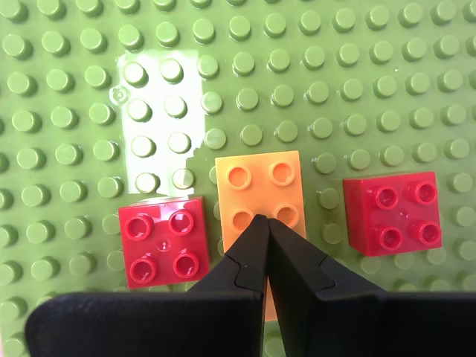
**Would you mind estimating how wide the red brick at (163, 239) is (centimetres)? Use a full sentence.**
In reality, the red brick at (163, 239) is 2.8 centimetres wide.

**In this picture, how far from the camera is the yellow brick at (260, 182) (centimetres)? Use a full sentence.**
The estimated depth of the yellow brick at (260, 182) from the camera is 10.2 centimetres.

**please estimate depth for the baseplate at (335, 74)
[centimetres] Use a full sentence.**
The camera sees the baseplate at (335, 74) at a depth of 11.4 centimetres.

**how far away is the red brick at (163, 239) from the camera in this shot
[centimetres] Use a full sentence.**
The red brick at (163, 239) lies at roughly 9.8 centimetres from the camera.

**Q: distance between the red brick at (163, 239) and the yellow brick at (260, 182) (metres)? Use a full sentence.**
Going straight from the red brick at (163, 239) to the yellow brick at (260, 182) covers 0.038 metres.

